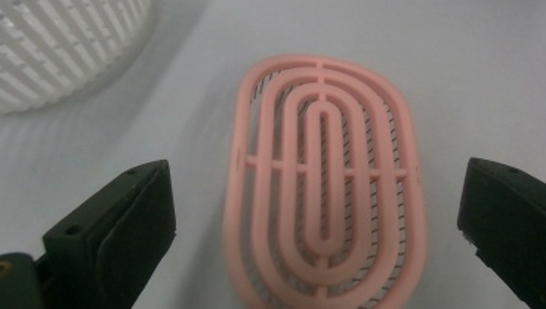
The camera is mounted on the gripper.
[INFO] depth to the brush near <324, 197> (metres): 0.12
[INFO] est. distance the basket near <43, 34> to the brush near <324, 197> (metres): 0.12
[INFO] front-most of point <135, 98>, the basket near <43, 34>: basket near <43, 34>
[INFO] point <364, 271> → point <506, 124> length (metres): 0.12
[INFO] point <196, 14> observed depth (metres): 0.18
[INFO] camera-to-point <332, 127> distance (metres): 0.13
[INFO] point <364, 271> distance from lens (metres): 0.12
